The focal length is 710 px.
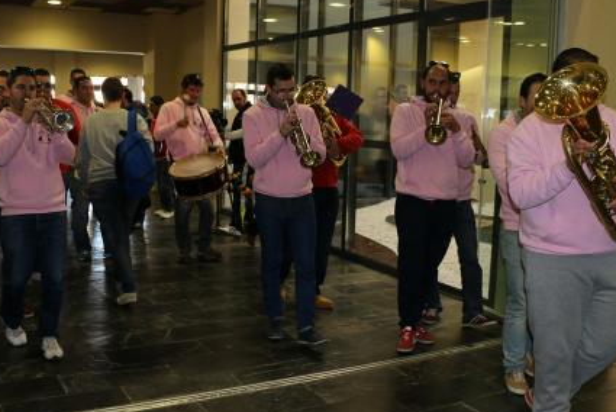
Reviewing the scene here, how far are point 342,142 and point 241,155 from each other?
313 centimetres

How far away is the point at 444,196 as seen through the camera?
402 centimetres

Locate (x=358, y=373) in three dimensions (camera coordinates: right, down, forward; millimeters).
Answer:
(274, 903, 3832)

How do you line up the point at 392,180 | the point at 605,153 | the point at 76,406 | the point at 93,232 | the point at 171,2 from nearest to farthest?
the point at 605,153
the point at 76,406
the point at 392,180
the point at 93,232
the point at 171,2

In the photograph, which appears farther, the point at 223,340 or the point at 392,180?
the point at 392,180

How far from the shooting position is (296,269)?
4210 millimetres

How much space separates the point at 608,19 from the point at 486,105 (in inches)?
36.1

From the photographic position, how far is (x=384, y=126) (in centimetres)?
653

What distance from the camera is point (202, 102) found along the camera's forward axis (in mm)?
10439

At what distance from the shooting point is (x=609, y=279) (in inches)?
104

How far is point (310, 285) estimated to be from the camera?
4.18 m

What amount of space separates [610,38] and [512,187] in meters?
2.34

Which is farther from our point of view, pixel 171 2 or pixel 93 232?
pixel 171 2

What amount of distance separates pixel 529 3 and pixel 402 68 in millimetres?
1802

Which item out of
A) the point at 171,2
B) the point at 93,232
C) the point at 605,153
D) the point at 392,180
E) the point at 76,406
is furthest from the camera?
the point at 171,2

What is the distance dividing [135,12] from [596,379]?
10944 mm

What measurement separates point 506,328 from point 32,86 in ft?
9.12

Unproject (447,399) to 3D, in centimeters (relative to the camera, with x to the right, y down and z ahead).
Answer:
(69, 96, 351)

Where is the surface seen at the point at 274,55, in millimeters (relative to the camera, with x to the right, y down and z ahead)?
(-397, -1790, 8531)

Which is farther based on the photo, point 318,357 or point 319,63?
point 319,63

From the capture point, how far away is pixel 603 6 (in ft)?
14.3

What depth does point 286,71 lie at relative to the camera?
400 cm

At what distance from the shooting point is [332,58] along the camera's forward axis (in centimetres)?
720
